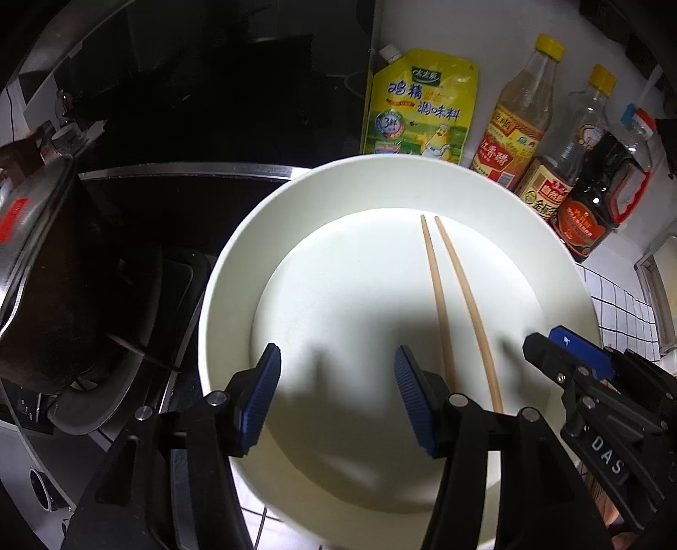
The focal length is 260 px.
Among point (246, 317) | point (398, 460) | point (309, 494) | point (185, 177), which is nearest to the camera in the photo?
point (309, 494)

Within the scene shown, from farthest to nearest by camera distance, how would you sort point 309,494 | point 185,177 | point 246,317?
point 185,177 > point 246,317 > point 309,494

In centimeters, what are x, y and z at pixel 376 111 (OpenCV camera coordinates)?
(4.5, -20.2, 25.3)

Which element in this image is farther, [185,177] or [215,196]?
[185,177]

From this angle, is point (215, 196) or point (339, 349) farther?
point (215, 196)

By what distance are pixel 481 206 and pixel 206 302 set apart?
0.241 metres

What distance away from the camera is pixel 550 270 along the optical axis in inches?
7.10

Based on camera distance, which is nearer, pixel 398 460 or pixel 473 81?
pixel 398 460

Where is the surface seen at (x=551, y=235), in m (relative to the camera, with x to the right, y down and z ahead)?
(0.190, -0.043, 0.171)

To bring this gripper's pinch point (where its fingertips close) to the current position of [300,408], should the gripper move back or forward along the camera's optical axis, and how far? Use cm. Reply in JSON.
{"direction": "forward", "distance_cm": 2.4}

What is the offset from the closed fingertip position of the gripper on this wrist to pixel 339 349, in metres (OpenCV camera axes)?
(0.002, 0.010, 0.045)

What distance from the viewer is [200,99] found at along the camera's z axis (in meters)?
0.220

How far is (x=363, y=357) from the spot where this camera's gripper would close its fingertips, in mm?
49

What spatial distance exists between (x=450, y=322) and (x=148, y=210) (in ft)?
1.240

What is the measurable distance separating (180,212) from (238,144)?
112 mm

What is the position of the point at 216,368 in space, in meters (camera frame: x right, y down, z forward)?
(-0.063, 0.044, 0.119)

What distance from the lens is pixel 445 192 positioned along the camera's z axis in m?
0.219

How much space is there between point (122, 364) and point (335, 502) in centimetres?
17.4

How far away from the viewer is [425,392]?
0.081 meters

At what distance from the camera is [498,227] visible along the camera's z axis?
21.5cm

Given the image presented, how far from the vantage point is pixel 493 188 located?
0.640ft

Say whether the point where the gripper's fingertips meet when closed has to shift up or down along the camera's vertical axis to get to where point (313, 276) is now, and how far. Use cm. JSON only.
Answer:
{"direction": "up", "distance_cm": 4.1}

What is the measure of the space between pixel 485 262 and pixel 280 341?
19.5cm

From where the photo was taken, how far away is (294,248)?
0.698ft

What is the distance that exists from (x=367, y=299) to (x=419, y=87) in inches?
9.81

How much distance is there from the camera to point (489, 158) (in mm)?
230

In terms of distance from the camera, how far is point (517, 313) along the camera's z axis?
0.635 ft
